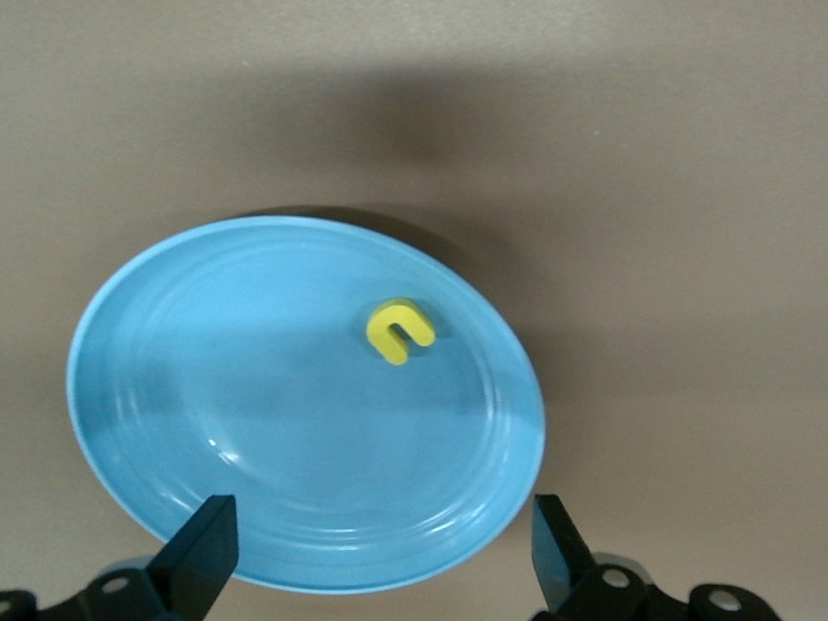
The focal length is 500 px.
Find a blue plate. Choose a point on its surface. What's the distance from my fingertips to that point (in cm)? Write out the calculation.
Where the fingertips would meet: at (386, 505), depth ≈ 16.4 cm
Blue plate: at (228, 374), depth ≈ 22.2 cm
Ahead = object depth - fingertip depth = 22.2 - 16.4 = 5.8 cm
Right of the fingertips ≈ -7.4 cm
Down from the fingertips ≈ -3.6 cm
Total distance = sqrt(ahead^2 + right^2 + down^2) = sqrt(5.8^2 + (-7.4)^2 + (-3.6)^2) = 10.1 cm
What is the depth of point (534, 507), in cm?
14.3
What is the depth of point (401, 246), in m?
0.18
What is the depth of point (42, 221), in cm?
19.6
